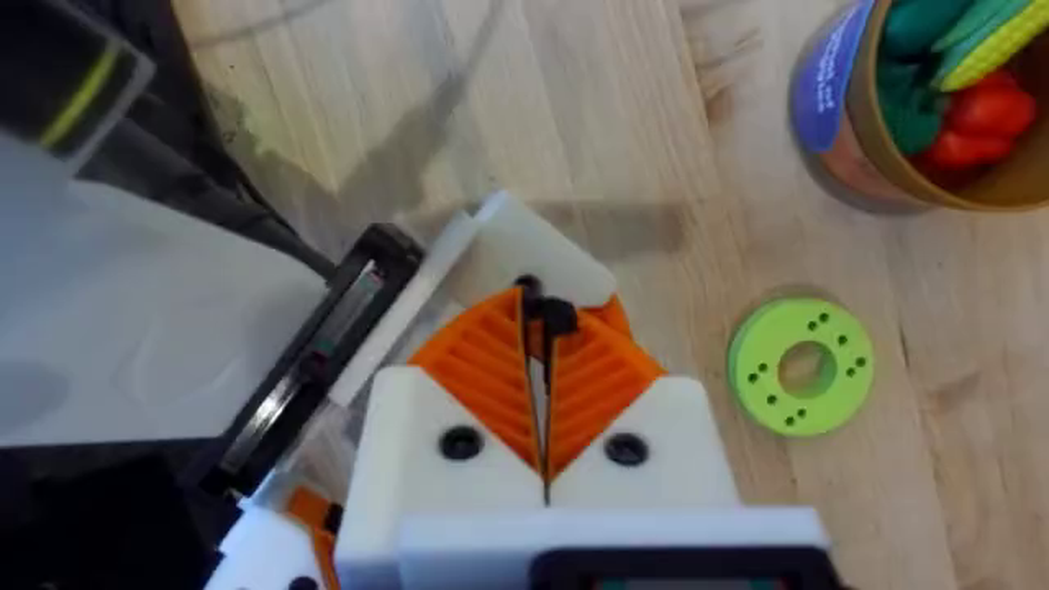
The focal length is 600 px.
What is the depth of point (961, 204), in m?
0.28
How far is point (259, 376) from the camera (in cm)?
17.5
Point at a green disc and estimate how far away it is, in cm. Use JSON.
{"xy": [807, 410], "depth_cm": 37.8}
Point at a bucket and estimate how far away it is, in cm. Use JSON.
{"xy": [846, 141], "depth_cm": 31.3}
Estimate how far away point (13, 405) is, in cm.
11.9
